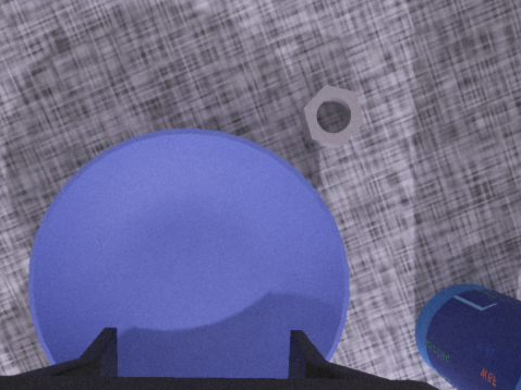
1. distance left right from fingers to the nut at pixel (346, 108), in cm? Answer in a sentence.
Laterally, the nut at pixel (346, 108) lies away from the gripper tips by 8.5 centimetres to the right.
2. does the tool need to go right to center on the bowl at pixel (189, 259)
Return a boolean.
False
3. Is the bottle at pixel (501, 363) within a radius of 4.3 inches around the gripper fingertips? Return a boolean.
False
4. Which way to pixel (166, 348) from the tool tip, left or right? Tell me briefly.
To grasp pixel (166, 348), the jaws have to slide left.
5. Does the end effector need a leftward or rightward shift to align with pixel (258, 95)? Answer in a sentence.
From the hand's current position, pixel (258, 95) is to the right.
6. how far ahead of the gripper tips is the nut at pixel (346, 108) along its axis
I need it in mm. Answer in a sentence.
Moving straight along its axis, the tool tip reaches the level of the nut at pixel (346, 108) after 130 millimetres.
